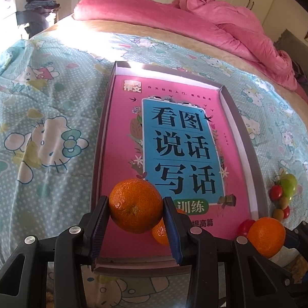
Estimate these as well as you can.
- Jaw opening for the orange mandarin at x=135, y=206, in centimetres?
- Roughly 3.7 centimetres.
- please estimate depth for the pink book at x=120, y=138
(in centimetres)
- Roughly 19.7 centimetres.
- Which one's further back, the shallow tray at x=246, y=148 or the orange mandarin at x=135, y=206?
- The shallow tray.
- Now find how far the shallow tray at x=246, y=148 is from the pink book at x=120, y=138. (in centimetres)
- Roughly 20.0 centimetres.
